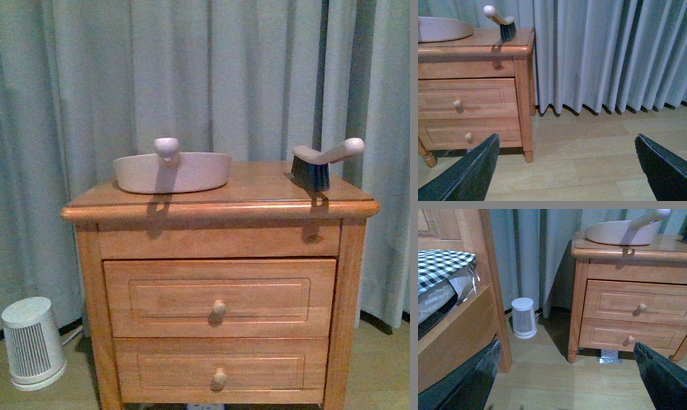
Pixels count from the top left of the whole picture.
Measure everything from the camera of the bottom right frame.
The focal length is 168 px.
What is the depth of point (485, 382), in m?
0.082
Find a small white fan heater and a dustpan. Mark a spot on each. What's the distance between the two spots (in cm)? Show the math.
Small white fan heater: pixel (523, 318), depth ≈ 84.5 cm
Dustpan: pixel (620, 232), depth ≈ 48.6 cm
Gap across the image ≈ 43.4 cm
Depth gap = 84.5 - 48.6 = 35.9 cm
Straight-line distance = √(gap across the image² + depth gap²) = √(43.4² + 35.9²) = 56.3 cm
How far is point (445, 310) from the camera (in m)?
0.360
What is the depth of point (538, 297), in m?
0.985
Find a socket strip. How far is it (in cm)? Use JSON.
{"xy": [609, 355], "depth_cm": 78.3}
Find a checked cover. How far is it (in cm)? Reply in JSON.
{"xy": [441, 263], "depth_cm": 34.5}
